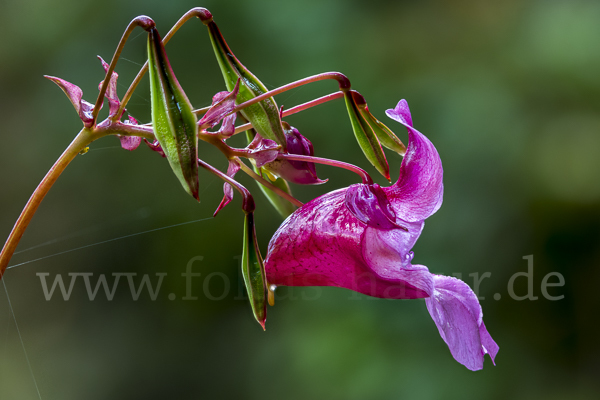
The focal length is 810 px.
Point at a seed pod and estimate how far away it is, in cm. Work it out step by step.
Location: (172, 116)
Edges: (150, 30), (196, 198)
Size in the image = sqrt((196 - 150)^2 + (198 - 30)^2) = 174 px
Real size: about 2.1 cm
Distance from the camera = focal length * real size / size in the image = 810 * 2.1 / 174 = 9.8 cm
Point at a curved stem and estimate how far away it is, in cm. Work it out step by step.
Location: (296, 84)
Edges: (231, 111), (345, 76)
Size in the image = sqrt((345 - 231)^2 + (111 - 76)^2) = 119 px
Real size: about 1.6 cm
Distance from the camera = focal length * real size / size in the image = 810 * 1.6 / 119 = 10.9 cm
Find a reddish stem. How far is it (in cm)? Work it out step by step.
Location: (330, 163)
Edges: (280, 154), (372, 179)
Size in the image = sqrt((372 - 280)^2 + (179 - 154)^2) = 95 px
Real size: about 1.3 cm
Distance from the camera = focal length * real size / size in the image = 810 * 1.3 / 95 = 11.1 cm
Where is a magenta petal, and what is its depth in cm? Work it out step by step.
Location: (343, 253)
Edges: (273, 237), (429, 275)
Size in the image = sqrt((429 - 273)^2 + (275 - 237)^2) = 161 px
Real size: about 2.2 cm
Distance from the camera = focal length * real size / size in the image = 810 * 2.2 / 161 = 11.1 cm
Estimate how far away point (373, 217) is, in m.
0.109
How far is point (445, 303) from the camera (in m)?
0.116
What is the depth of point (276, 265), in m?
0.114
